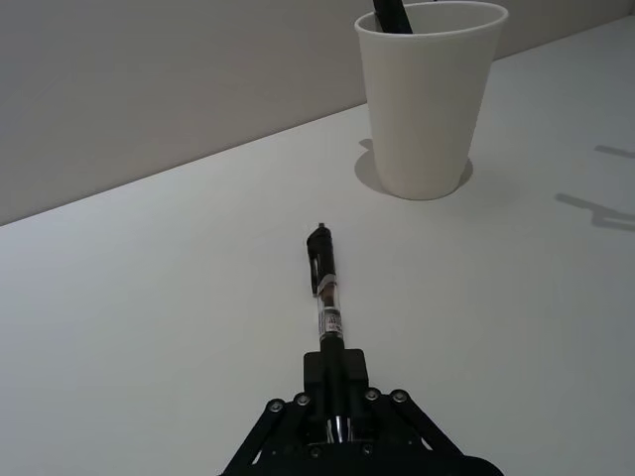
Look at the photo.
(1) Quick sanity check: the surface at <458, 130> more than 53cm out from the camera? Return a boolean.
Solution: False
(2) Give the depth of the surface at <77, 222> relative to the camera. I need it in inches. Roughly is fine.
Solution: 12
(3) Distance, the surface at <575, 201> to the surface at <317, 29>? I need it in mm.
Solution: 265
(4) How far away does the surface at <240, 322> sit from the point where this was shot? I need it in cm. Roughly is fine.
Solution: 21
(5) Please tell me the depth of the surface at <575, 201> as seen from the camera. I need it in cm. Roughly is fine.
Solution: 27
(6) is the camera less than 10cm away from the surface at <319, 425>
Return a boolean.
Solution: False
